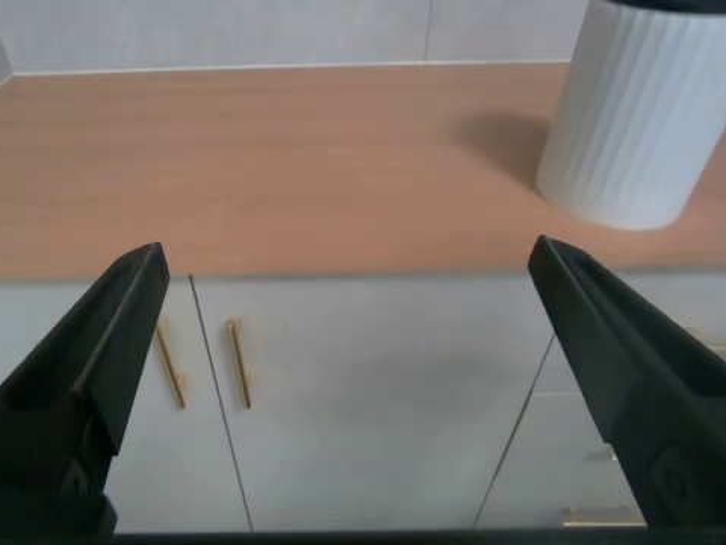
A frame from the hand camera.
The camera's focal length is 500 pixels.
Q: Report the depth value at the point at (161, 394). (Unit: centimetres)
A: Roughly 60.5 centimetres.
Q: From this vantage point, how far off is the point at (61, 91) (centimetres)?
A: Roughly 81.8 centimetres.
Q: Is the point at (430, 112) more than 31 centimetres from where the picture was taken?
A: Yes.
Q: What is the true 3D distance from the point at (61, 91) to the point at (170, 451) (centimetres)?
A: Roughly 64.1 centimetres.
